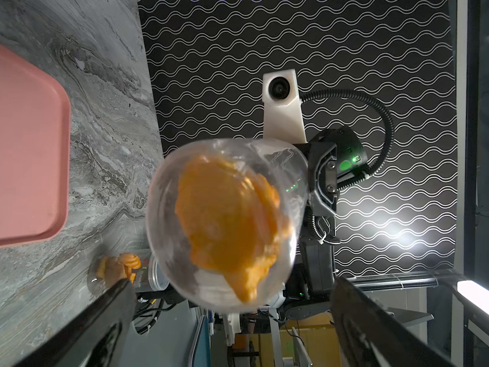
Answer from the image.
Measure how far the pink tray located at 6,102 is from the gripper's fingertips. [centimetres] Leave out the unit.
34.0
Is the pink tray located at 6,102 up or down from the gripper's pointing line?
up
